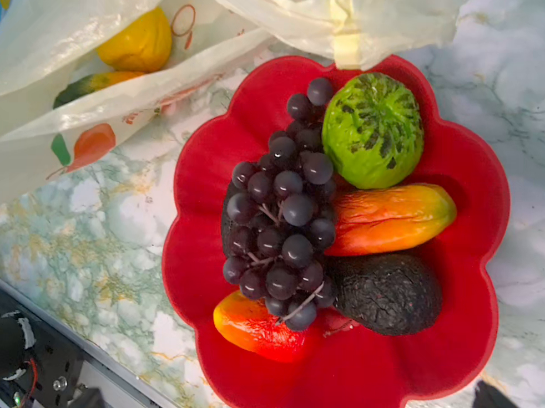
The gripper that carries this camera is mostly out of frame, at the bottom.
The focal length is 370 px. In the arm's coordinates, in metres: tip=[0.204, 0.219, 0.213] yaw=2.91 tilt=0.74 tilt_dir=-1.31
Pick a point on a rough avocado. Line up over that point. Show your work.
Rough avocado: at (388, 294)
Where the gripper would land: (379, 322)
Gap right in the picture ≈ 0.007 m
Gap up in the picture ≈ 0.016 m
Picture right, in the arm's axes = (cos(yaw), sin(yaw)) = (cos(2.91), sin(2.91)) = (-0.973, 0.230)
Picture up, in the arm's axes = (-sin(yaw), cos(yaw)) = (-0.230, -0.973)
Move = gap right · picture right + gap up · picture up = 0.007 · (-0.973, 0.230) + 0.016 · (-0.230, -0.973) = (-0.010, -0.014) m
New position = tip + move = (0.204, 0.219) + (-0.010, -0.014) = (0.194, 0.205) m
Length of the move = √((-0.010)² + (-0.014)²) = 0.017 m
Lined up before the move (within 0.02 m)? 0.017 < 0.02, so yes
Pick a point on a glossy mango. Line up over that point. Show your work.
Glossy mango: at (388, 219)
Where the gripper would land: (379, 322)
Gap right in the picture ≈ 0.008 m
Gap up in the picture ≈ 0.059 m
Picture right, in the arm's axes = (cos(yaw), sin(yaw)) = (cos(2.91), sin(2.91)) = (-0.973, 0.230)
Picture up, in the arm's axes = (-sin(yaw), cos(yaw)) = (-0.230, -0.973)
Move = gap right · picture right + gap up · picture up = 0.008 · (-0.973, 0.230) + 0.059 · (-0.230, -0.973) = (-0.021, -0.056) m
New position = tip + move = (0.204, 0.219) + (-0.021, -0.056) = (0.183, 0.163) m
Length of the move = √((-0.021)² + (-0.056)²) = 0.060 m
Lined up before the move (within 0.02 m)? 0.060 ≥ 0.02, so no
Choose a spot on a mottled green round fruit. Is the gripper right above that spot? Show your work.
Mottled green round fruit: at (373, 131)
Where the gripper would land: (379, 322)
Gap right in the picture ≈ 0.006 m
Gap up in the picture ≈ 0.104 m
Picture right, in the arm's axes = (cos(yaw), sin(yaw)) = (cos(2.91), sin(2.91)) = (-0.973, 0.230)
Picture up, in the arm's axes = (-sin(yaw), cos(yaw)) = (-0.230, -0.973)
Move = gap right · picture right + gap up · picture up = 0.006 · (-0.973, 0.230) + 0.104 · (-0.230, -0.973) = (-0.030, -0.100) m
New position = tip + move = (0.204, 0.219) + (-0.030, -0.100) = (0.174, 0.119) m
Length of the move = √((-0.030)² + (-0.100)²) = 0.104 m
Lined up (within 0.02 m)? 0.104 ≥ 0.02, so no
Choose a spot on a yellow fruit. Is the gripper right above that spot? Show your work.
Yellow fruit: at (137, 41)
Where the gripper would land: (379, 322)
Gap right in the picture ≈ -0.223 m
Gap up in the picture ≈ 0.235 m
Picture right, in the arm's axes = (cos(yaw), sin(yaw)) = (cos(2.91), sin(2.91)) = (-0.973, 0.230)
Picture up, in the arm's axes = (-sin(yaw), cos(yaw)) = (-0.230, -0.973)
Move = gap right · picture right + gap up · picture up = -0.223 · (-0.973, 0.230) + 0.235 · (-0.230, -0.973) = (0.163, -0.280) m
New position = tip + move = (0.204, 0.219) + (0.163, -0.280) = (0.367, -0.061) m
Length of the move = √(0.163² + (-0.280)²) = 0.324 m
Lined up (within 0.02 m)? 0.324 ≥ 0.02, so no
